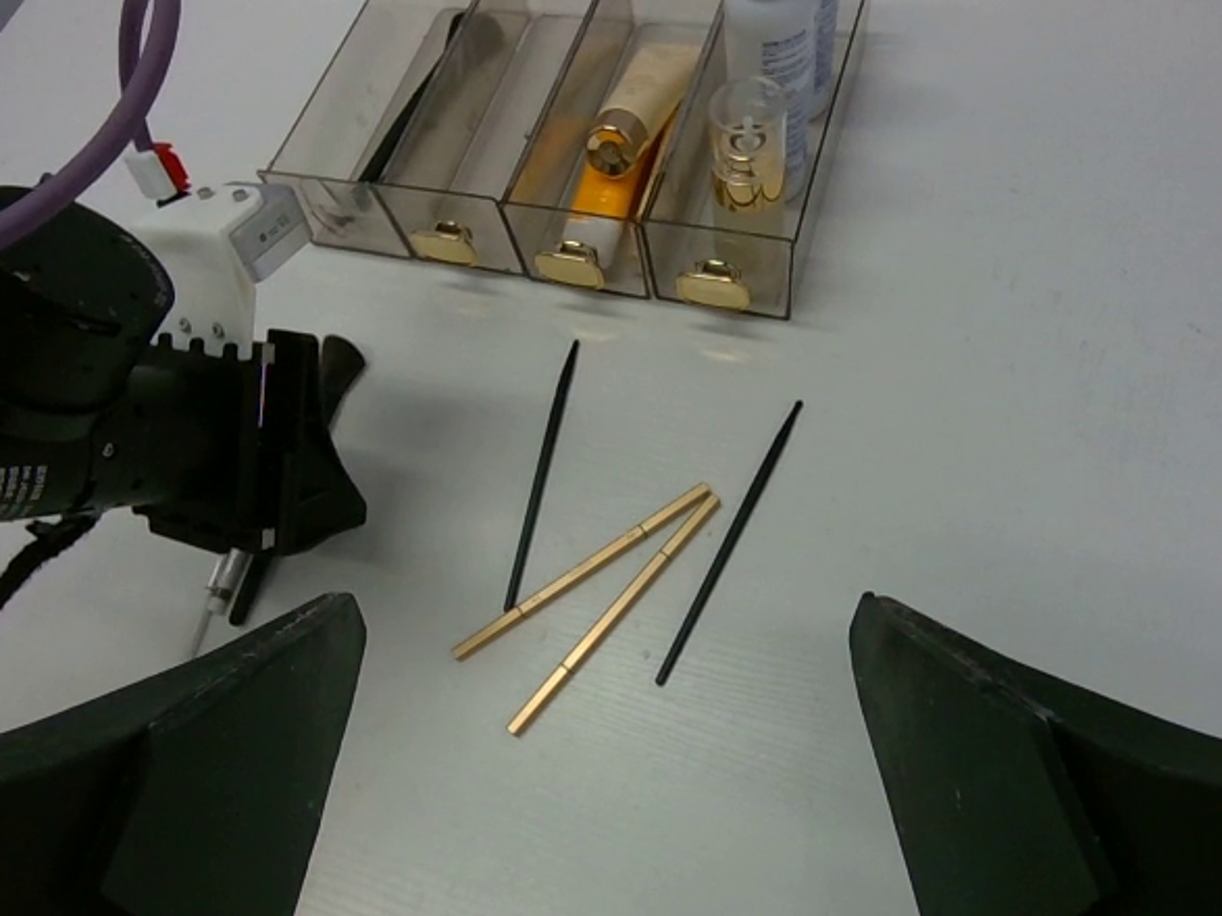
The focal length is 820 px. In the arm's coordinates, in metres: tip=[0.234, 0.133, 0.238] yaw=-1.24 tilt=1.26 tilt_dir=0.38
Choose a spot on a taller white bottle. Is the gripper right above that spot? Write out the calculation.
Taller white bottle: pixel (767, 32)
Going straight down, the gripper lands at: (699, 750)
Error right in the image ≈ 0.054 m
Error up in the image ≈ 0.308 m
Image right, in the arm's axes = (cos(yaw), sin(yaw)) = (cos(-1.24), sin(-1.24)) = (0.325, -0.946)
Image up, in the arm's axes = (-sin(yaw), cos(yaw)) = (0.946, 0.325)
Move = error right × image right + error up × image up = 0.054 × (0.325, -0.946) + 0.308 × (0.946, 0.325) = (0.309, 0.049) m
Target = tip + move = (0.234, 0.133) + (0.309, 0.049) = (0.543, 0.182) m
Length of the move = √(0.309² + 0.049²) = 0.313 m
Lined up (within 0.02 m)? 0.313 ≥ 0.02, so no
